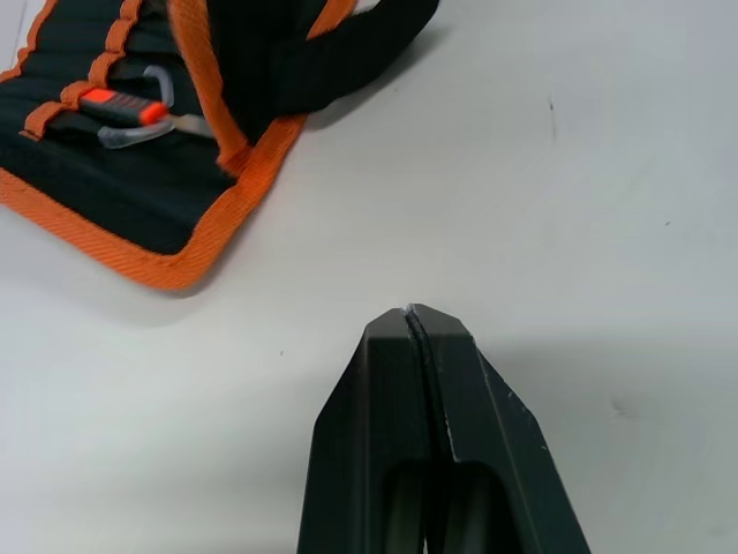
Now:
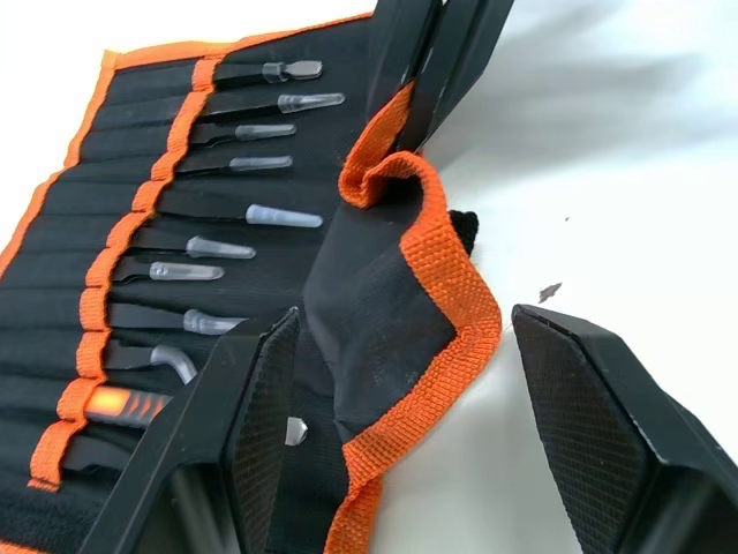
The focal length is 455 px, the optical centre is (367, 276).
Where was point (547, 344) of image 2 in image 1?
on the gripper
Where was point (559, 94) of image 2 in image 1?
out of view
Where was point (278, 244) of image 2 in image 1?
out of view
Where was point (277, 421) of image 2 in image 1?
on the gripper
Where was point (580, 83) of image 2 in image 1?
out of view
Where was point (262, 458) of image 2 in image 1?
on the gripper
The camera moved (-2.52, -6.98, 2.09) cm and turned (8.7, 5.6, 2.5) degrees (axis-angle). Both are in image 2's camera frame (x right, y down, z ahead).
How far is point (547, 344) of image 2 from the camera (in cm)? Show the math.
Same point in image 1: it moves with the camera, so can't triangulate
Depth ≈ 8.3 cm
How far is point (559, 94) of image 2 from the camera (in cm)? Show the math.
Same point in image 1: out of view, so can't triangulate
Depth ≈ 13.6 cm
